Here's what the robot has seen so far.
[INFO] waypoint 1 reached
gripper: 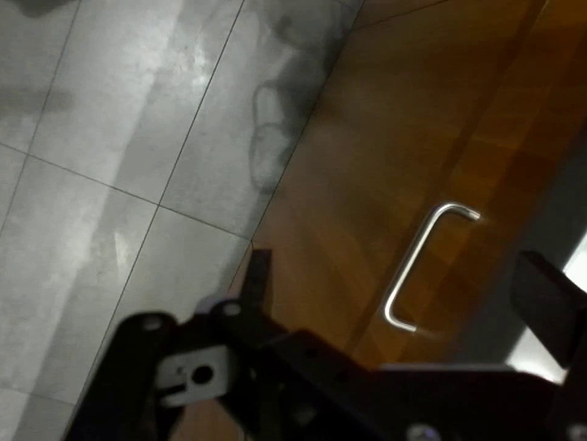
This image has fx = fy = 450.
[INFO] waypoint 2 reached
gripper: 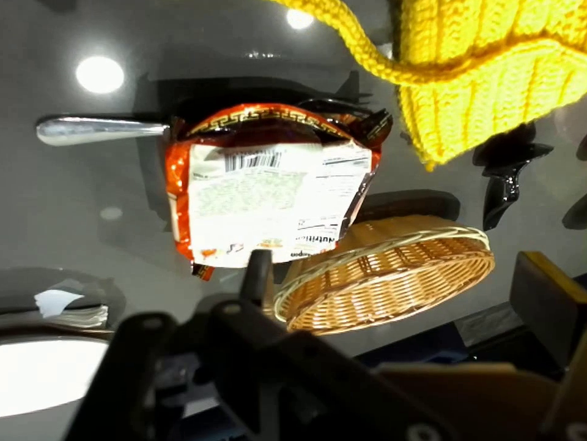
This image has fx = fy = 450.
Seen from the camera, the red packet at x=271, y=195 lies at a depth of 28.1 centimeters.
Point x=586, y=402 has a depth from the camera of 7.4 centimeters.
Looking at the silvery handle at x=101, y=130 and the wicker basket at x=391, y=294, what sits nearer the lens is the silvery handle.
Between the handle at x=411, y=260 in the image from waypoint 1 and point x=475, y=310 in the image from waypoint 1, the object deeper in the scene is the handle at x=411, y=260 in the image from waypoint 1.
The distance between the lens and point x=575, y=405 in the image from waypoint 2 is 7.3 centimeters.
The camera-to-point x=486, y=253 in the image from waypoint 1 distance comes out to 28.8 centimeters.
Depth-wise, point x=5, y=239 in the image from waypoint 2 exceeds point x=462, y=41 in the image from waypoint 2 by 8.2 centimeters.
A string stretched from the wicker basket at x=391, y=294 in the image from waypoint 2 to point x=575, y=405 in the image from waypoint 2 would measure 41.6 centimeters.
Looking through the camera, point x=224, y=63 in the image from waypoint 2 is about 24.4 centimeters away.
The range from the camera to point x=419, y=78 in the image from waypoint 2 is 25.4 centimeters.
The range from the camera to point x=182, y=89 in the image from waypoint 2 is 25.1 centimeters.
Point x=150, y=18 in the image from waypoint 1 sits 95.7 centimeters from the camera.
